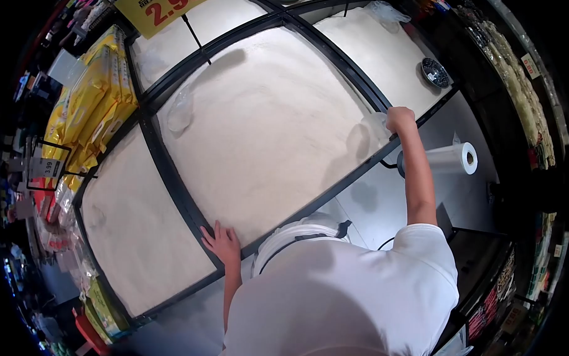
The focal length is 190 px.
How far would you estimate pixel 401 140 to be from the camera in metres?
0.377

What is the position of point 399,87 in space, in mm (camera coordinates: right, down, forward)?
(638, -515, 840)

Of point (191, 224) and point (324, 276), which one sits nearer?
point (324, 276)

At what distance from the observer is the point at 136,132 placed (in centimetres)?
71.2

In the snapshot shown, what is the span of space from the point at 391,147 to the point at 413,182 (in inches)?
12.35

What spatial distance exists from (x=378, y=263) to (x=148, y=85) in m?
1.180

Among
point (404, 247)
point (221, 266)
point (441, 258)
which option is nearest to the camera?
point (441, 258)

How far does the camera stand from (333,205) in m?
1.447

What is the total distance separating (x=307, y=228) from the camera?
482 millimetres

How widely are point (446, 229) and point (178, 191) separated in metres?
2.649

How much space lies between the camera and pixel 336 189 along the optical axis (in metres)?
0.610

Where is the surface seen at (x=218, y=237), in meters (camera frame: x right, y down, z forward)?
(-0.215, 0.193, 0.577)

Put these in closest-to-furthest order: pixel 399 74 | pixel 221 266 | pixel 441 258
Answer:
pixel 441 258
pixel 221 266
pixel 399 74

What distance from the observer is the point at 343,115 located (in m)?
0.701

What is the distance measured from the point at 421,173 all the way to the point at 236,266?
0.571 metres

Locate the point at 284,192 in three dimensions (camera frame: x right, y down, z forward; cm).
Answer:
(0.1, 5.2, 67.3)

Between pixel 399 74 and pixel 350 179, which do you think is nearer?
pixel 350 179

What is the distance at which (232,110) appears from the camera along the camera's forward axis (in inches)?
27.36

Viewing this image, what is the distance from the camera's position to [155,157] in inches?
24.98

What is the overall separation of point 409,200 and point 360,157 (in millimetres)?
357

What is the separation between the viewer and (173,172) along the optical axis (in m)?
0.633

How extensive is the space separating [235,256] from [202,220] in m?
0.174

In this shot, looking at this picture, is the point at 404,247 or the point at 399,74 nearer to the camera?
the point at 404,247
